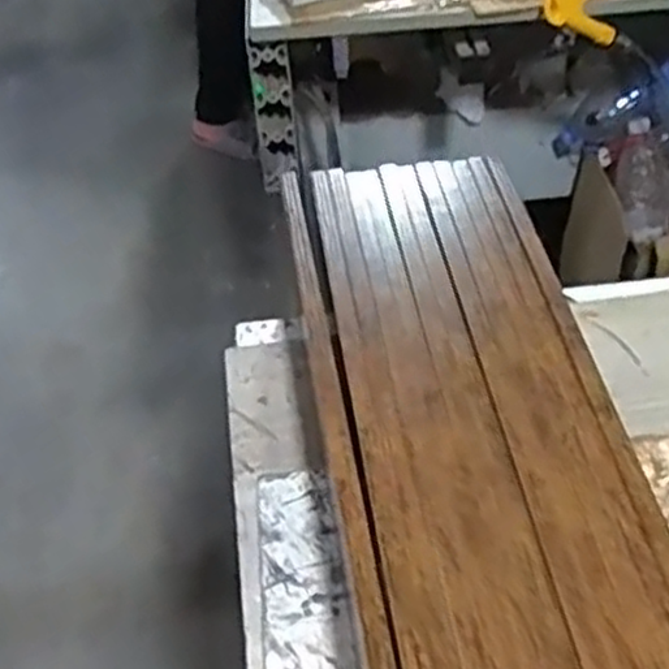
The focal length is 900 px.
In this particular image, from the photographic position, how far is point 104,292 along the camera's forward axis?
7.150ft

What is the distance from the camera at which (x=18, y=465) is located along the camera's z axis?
184.6cm

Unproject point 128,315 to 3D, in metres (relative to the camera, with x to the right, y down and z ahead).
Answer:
(-0.479, -0.044, 2.085)

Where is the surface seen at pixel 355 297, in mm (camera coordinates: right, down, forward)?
(14, -24, 576)

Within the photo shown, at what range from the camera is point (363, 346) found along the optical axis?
0.543m

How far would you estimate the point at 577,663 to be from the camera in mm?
396

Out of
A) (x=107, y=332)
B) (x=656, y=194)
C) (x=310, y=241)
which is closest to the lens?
(x=310, y=241)

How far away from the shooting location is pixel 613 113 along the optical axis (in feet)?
5.055

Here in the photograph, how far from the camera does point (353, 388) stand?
20.35 inches

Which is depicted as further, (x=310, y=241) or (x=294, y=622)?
(x=310, y=241)

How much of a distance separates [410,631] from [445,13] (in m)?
0.883

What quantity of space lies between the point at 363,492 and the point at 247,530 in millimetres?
126

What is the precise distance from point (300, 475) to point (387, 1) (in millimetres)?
727

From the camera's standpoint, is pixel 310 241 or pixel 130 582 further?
pixel 130 582

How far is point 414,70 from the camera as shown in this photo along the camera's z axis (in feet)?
5.270

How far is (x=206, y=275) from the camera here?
2.083 m

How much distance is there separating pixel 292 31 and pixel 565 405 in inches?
29.95

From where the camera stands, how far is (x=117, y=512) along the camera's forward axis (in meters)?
1.718

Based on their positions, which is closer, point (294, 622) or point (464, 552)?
point (464, 552)

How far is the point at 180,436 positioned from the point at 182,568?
0.995 feet

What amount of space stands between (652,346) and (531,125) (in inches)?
41.75

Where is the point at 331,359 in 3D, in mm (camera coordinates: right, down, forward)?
(-2, 15, 530)

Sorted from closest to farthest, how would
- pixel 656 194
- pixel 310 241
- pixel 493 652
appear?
pixel 493 652 < pixel 310 241 < pixel 656 194
